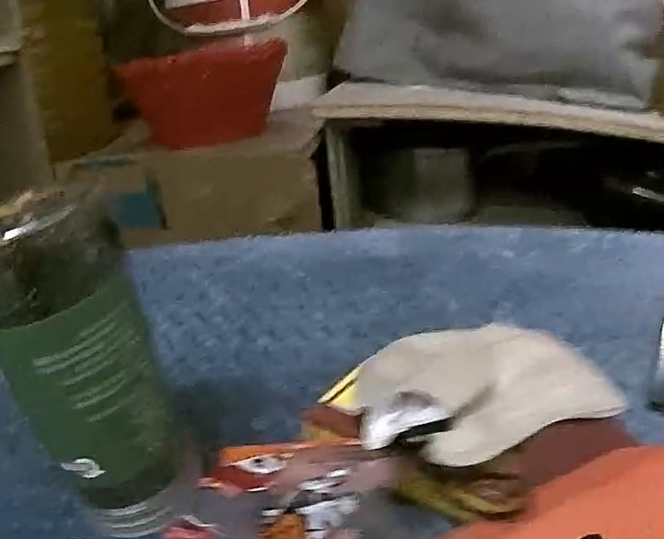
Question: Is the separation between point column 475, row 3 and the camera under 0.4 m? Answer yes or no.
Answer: No

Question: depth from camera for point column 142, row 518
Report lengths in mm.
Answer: 193 mm

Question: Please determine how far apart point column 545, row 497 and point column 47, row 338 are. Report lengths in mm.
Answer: 156 mm

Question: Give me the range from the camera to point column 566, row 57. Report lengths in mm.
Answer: 709 mm

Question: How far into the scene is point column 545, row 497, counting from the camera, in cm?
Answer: 15.0 cm

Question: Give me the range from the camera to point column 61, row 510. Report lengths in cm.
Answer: 20.4 cm

